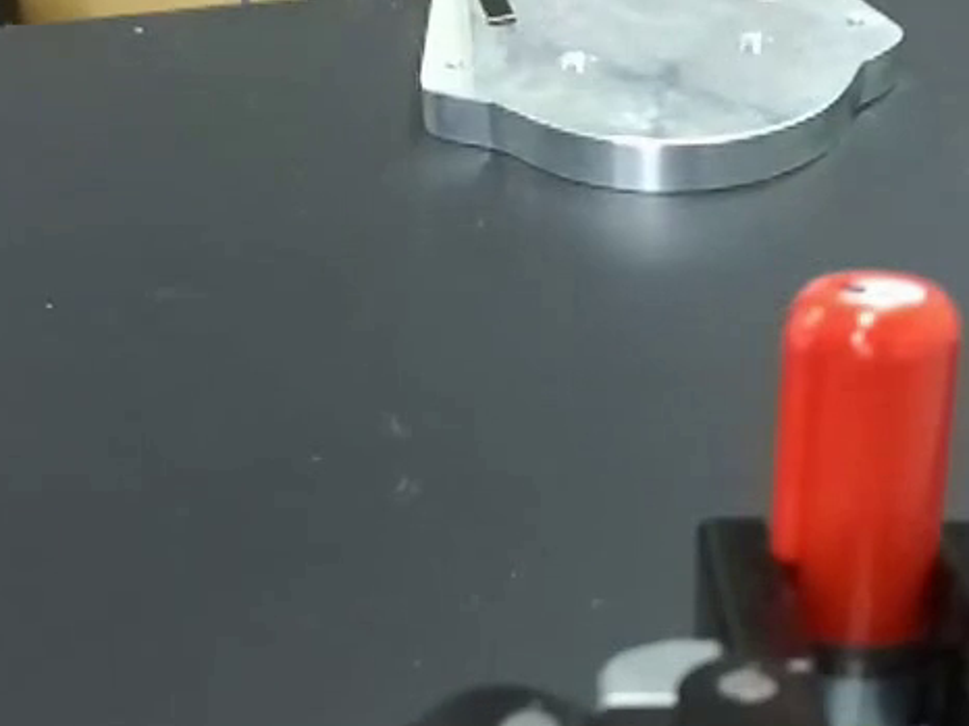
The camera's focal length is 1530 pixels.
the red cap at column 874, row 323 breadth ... 0.7 inches.
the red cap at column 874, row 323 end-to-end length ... 1.6 inches.
